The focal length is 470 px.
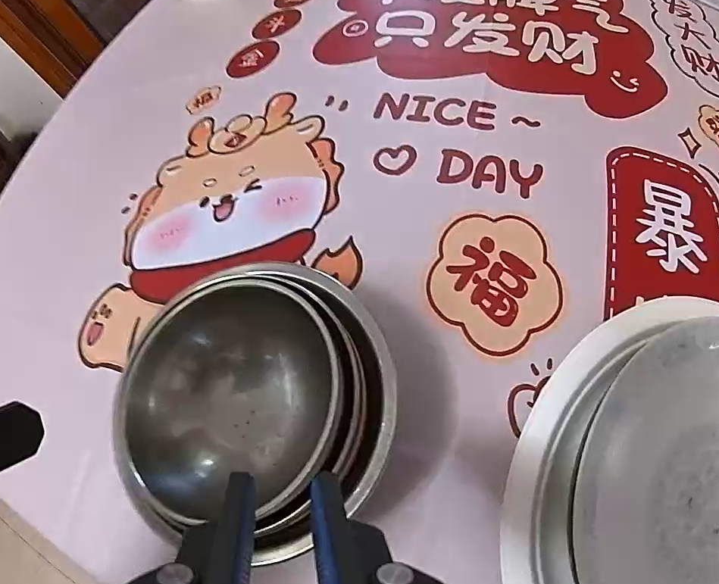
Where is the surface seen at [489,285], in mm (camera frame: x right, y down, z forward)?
(77, -5, 265)

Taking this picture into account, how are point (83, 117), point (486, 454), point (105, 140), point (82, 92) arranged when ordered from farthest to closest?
point (82, 92) → point (83, 117) → point (105, 140) → point (486, 454)

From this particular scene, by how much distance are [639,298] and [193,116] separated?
1.299 feet

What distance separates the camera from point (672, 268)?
24.5 cm

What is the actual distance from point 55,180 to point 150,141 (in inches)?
5.28

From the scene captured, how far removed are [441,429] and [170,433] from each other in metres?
0.138

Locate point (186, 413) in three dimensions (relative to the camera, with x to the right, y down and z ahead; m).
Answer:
(-0.081, 0.056, 0.200)

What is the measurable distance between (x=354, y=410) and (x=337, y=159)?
208 mm

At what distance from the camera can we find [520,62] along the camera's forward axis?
0.348 meters

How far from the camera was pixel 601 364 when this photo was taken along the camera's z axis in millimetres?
213

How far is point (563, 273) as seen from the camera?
0.259 m

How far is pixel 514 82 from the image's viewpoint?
1.108 ft

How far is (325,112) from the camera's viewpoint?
0.361 meters

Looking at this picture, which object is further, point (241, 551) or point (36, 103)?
point (36, 103)

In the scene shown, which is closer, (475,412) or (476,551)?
(476,551)

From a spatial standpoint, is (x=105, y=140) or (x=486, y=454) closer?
(x=486, y=454)

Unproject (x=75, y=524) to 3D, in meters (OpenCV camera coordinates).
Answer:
(-0.194, 0.157, 0.245)

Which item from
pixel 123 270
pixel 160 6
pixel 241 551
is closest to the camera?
pixel 241 551

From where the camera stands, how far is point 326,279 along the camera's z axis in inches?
8.90

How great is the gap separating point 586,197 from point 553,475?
7.04 inches

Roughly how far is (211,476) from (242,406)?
3.5cm

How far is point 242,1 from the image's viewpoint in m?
0.505

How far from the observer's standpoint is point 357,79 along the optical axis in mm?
372
